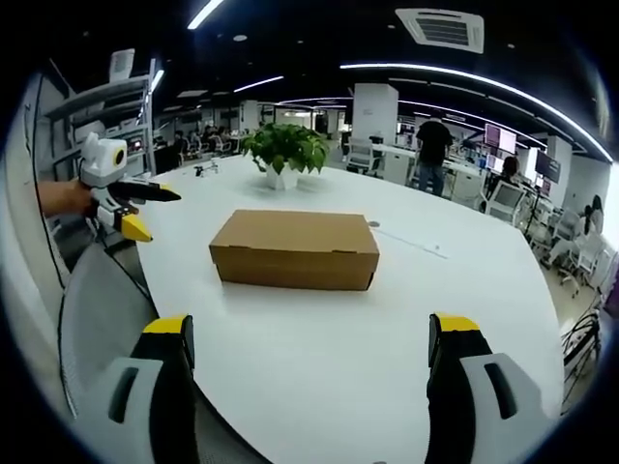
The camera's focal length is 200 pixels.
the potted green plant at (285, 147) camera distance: 75.2 cm.
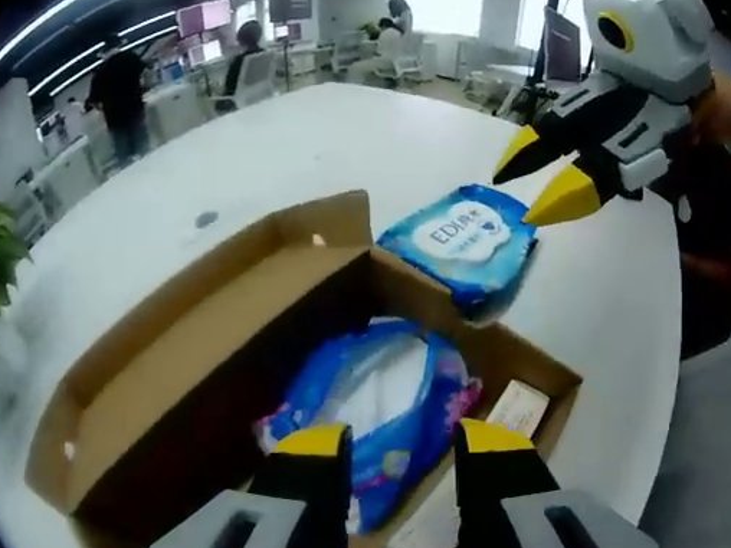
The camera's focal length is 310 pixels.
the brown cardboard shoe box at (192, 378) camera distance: 14.2 cm.
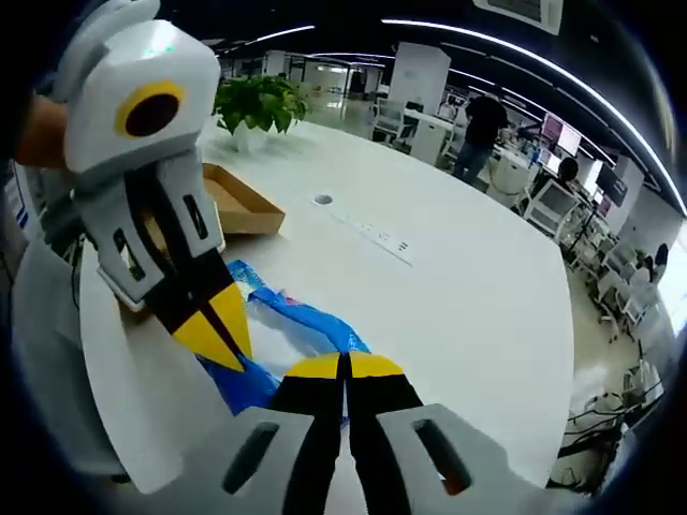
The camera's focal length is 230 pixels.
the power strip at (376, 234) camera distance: 44.4 cm.
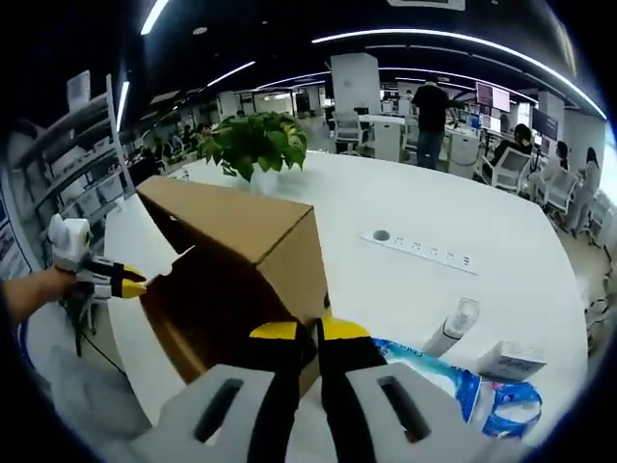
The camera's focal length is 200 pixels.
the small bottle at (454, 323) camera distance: 15.9 cm.
